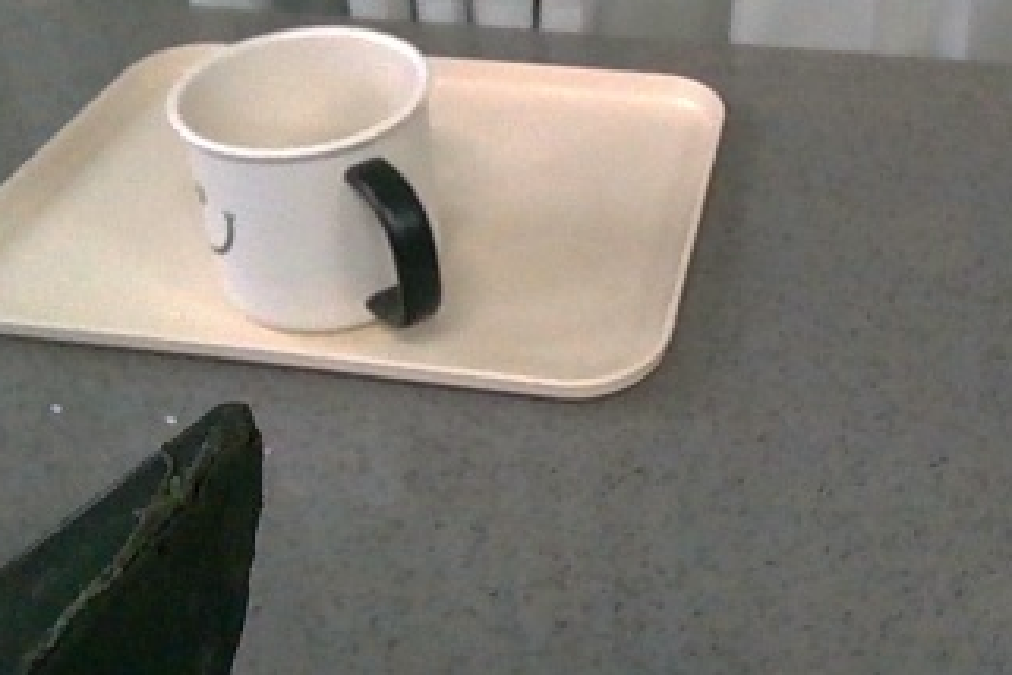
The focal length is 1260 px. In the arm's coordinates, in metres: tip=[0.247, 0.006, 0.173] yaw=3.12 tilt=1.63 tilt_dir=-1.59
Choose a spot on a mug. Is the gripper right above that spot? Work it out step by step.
Mug: at (304, 121)
Spot straight below the gripper: below the image
Error right in the image ≈ -0.165 m
Error up in the image ≈ 0.383 m
Image right, in the arm's axes = (cos(yaw), sin(yaw)) = (cos(3.12), sin(3.12)) = (-1.000, 0.022)
Image up, in the arm's axes = (-sin(yaw), cos(yaw)) = (-0.022, -1.000)
Move = error right × image right + error up × image up = -0.165 × (-1.000, 0.022) + 0.383 × (-0.022, -1.000) = (0.157, -0.387) m
Goal = tip + move = (0.247, 0.006) + (0.157, -0.387) = (0.404, -0.381) m
Distance to move = √(0.157² + (-0.387)²) = 0.418 m
Lined up (within 0.02 m)? 0.418 ≥ 0.02, so no
